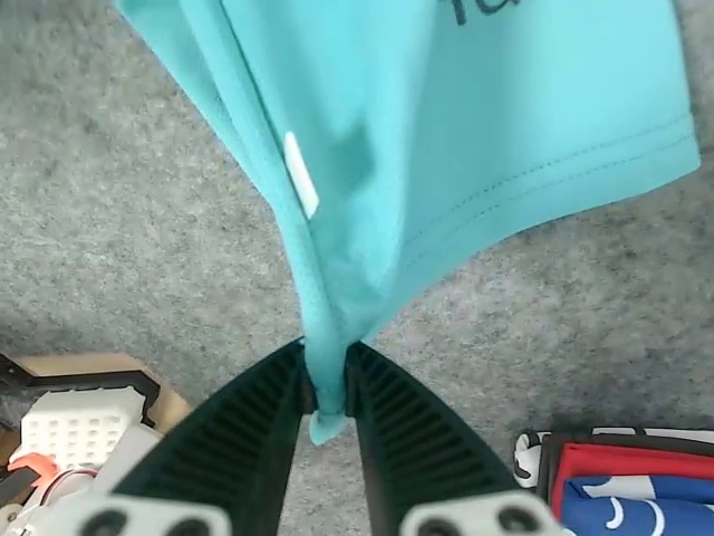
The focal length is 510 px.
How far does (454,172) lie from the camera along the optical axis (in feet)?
0.525

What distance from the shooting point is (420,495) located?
0.082m

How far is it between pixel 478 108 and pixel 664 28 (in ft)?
0.197

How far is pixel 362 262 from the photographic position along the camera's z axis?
146 mm

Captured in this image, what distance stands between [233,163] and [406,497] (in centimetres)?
13.8

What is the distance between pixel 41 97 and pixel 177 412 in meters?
0.156

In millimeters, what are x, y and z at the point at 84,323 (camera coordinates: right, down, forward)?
(-121, 26, 230)

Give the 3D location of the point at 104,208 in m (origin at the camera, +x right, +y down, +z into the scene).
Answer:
(-0.097, -0.022, 0.199)

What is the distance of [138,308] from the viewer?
223 mm

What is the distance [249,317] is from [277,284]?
0.075 feet

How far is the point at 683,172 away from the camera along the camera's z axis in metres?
0.172

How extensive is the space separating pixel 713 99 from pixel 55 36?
217mm

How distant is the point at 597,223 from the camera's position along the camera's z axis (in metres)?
0.187

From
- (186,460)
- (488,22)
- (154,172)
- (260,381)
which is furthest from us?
(154,172)

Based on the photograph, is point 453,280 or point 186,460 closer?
point 186,460

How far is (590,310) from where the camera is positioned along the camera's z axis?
0.205 m

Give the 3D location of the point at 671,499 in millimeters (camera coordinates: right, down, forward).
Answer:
(120, 89, 190)

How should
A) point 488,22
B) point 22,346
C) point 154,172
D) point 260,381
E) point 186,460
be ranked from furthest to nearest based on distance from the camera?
point 22,346
point 154,172
point 488,22
point 260,381
point 186,460

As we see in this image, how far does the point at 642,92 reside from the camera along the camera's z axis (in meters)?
0.154

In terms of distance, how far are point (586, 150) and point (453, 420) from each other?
0.352ft

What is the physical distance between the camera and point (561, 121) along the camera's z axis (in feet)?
0.520

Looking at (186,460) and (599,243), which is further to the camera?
(599,243)

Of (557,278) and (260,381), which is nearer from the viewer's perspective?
(260,381)
